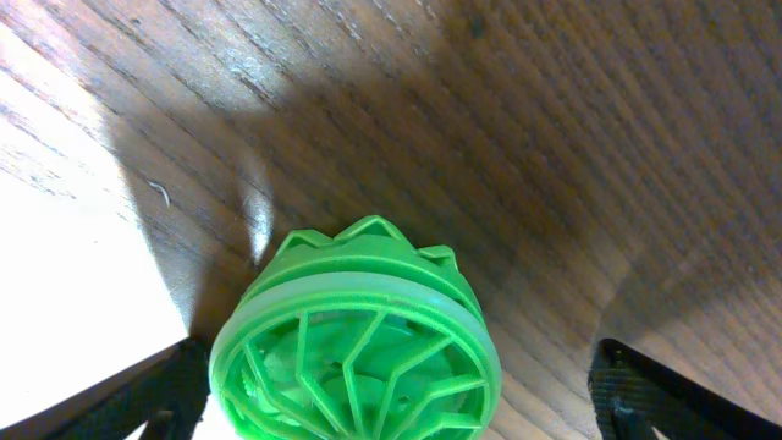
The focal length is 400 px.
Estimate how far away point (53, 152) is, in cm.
7.1
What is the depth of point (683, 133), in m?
0.073
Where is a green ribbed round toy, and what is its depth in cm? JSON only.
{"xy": [354, 358], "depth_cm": 6.4}
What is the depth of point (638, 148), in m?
0.074
